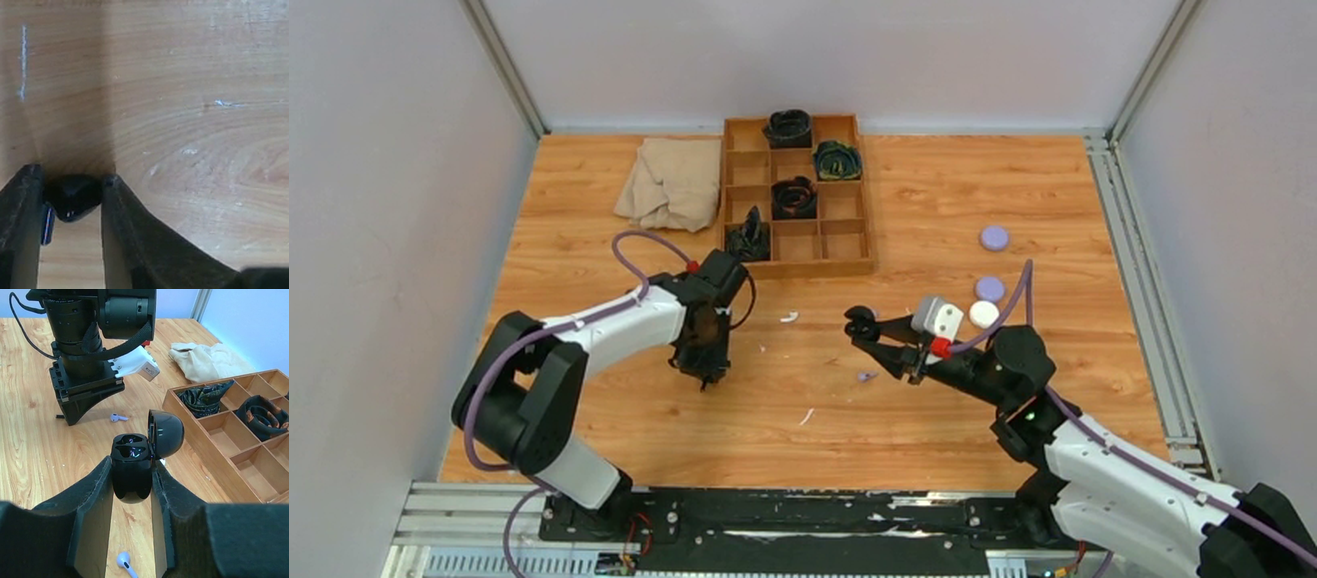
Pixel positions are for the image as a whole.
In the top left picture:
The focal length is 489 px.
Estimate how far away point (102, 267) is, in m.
0.177
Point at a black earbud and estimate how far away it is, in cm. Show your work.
Position in the image: (72, 196)
Endpoints: (50, 183), (77, 219)
Size in pixels = sqrt((77 - 50)^2 + (219 - 183)^2) = 45 px
True size ≈ 1.4 cm
Distance = focal length * true size / size in pixels = 489 * 1.4 / 45 = 15.2 cm
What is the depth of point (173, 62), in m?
0.125
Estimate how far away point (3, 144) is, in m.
0.143
